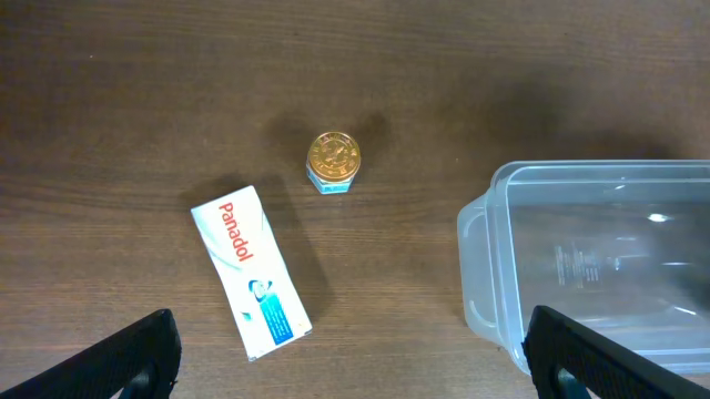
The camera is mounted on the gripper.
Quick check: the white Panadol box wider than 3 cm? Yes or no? yes
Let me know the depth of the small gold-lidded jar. 27 cm
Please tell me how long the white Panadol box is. 12 cm
